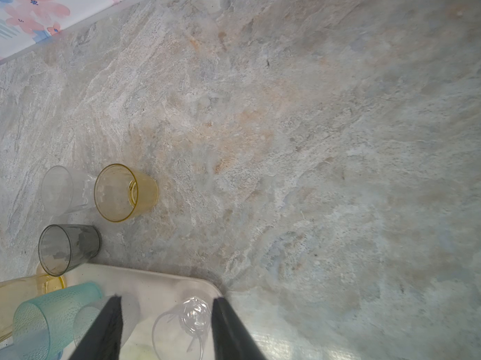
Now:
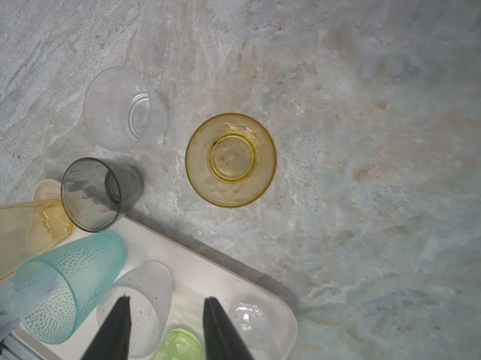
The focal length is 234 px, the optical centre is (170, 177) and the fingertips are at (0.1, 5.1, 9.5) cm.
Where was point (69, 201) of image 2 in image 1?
[46, 261]
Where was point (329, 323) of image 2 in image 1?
[248, 287]
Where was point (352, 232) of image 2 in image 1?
[230, 208]
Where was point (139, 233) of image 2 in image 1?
[106, 273]
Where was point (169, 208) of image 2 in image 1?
[120, 245]
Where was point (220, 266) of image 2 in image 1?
[160, 274]
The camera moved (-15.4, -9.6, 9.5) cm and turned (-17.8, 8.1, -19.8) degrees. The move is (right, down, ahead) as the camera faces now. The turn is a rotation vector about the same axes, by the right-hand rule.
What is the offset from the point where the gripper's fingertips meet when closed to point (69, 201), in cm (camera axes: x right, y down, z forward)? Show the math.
In image 1: (46, 261)
Lens distortion: small
Corrected for the turn = (46, 261) rotated by (17.8, -8.1, 19.8) degrees = (-5, 136)
Parallax in x = -5 - 69 = -74 px
Pixels from centre = -5 - 170 = -175 px
Depth = (focal length * move right - pixels from centre * move ahead) / parallax = (234 * (-15.4) - (-175) * 9.5) / (-74) = (-3603.6 - (-1662.5)) / (-74) = -1941.1 / (-74) = 26.2 cm
Right of the camera: about -11.3 cm
Down from the camera: about 2.5 cm
From the fingertips = (right, down, depth) - fingertips = (-11.3, 2.5, 26.2) - (0.1, 5.1, 9.5) = (-11.4, -2.6, 16.7) cm
If I closed now, would that point be between the fingertips? no
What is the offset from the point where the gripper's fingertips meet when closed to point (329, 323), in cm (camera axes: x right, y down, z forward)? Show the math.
In image 1: (248, 287)
Lens distortion: small
Corrected for the turn = (248, 287) rotated by (17.8, -8.1, 19.8) degrees = (183, 219)
Parallax in x = 183 - 329 = -146 px
Pixels from centre = 183 - 170 = 13 px
Depth = (focal length * move right - pixels from centre * move ahead) / parallax = (234 * (-15.4) - 13 * 9.5) / (-146) = (-3603.6 - 123.5) / (-146) = -3727.1 / (-146) = 25.5 cm
Right of the camera: about 17.4 cm
Down from the camera: about 14.9 cm
From the fingertips = (right, down, depth) - fingertips = (17.4, 14.9, 25.5) - (0.1, 5.1, 9.5) = (17.3, 9.8, 16.0) cm
If I closed now, would that point be between the fingertips? no
